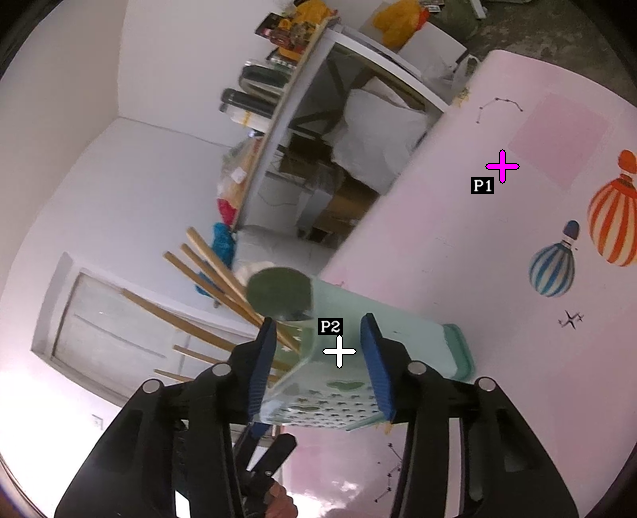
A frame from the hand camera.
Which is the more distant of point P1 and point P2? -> point P1
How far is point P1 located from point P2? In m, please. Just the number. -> 0.233
